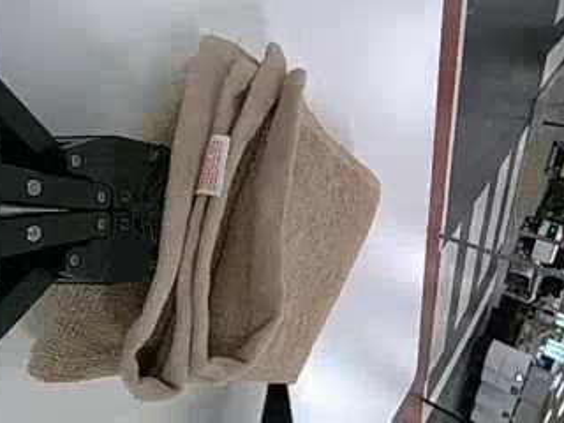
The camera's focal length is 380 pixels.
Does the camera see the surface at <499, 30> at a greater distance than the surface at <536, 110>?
No
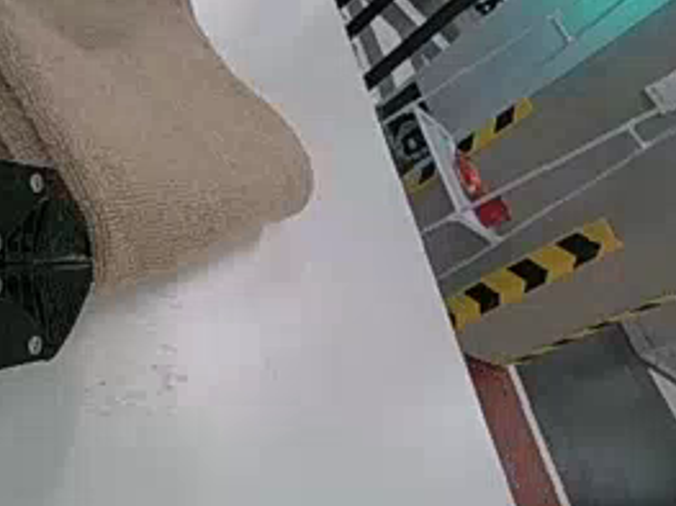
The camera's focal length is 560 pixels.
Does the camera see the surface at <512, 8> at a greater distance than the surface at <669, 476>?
No
